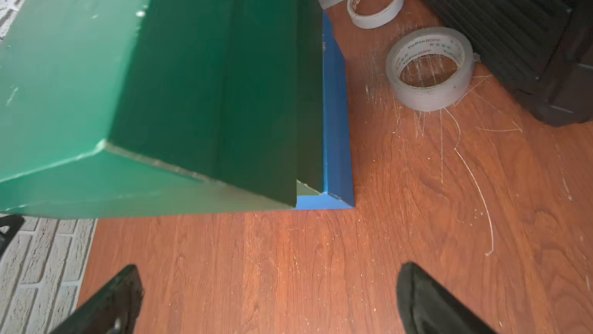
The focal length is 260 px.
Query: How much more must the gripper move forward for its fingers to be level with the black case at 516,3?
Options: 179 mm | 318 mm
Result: 179 mm
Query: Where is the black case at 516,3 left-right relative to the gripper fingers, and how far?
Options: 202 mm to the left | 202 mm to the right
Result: 202 mm to the right
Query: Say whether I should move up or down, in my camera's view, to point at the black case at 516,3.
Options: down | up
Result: up
